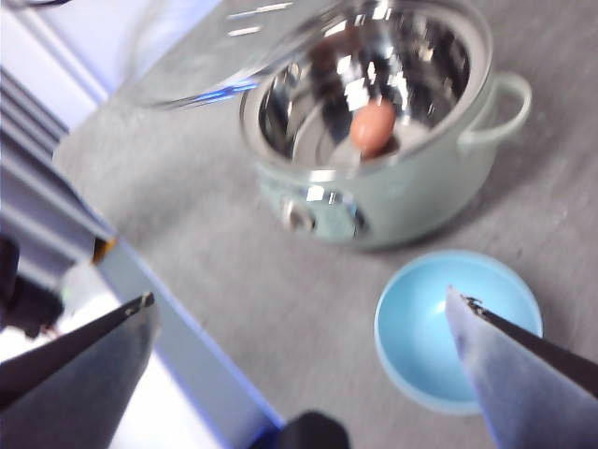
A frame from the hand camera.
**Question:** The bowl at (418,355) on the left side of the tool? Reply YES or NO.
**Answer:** NO

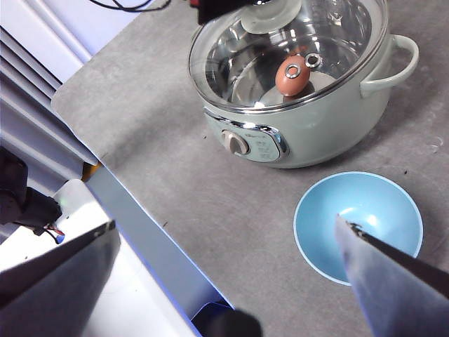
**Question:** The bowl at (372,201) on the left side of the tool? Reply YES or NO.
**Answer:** NO

